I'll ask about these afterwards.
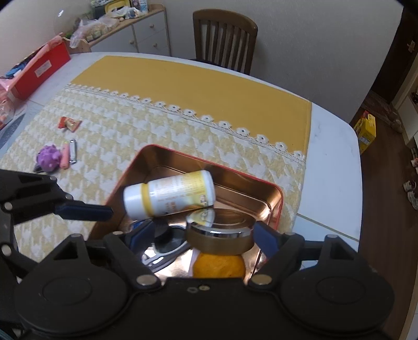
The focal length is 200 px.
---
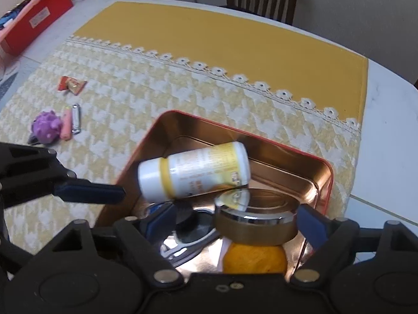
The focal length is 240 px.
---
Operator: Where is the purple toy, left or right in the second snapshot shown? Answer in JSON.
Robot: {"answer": "left"}
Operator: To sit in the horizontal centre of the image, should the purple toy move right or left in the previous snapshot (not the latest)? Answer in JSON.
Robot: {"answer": "right"}
